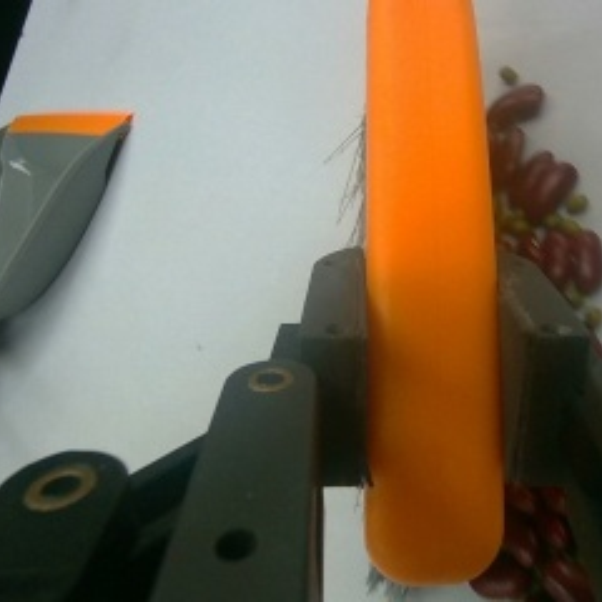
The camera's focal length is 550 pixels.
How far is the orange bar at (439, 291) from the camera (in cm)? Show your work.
True span ≈ 2.1 cm
Edge pixels: (371, 291), (496, 292)
Span in pixels = √((496 − 371)² + (292 − 291)²) = 125 px
Depth = focal length × true span ÷ span in pixels = 550 × 2.1 ÷ 125 = 9.2 cm
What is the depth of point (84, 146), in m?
0.304
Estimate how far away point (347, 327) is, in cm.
8.0
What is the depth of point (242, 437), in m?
0.062
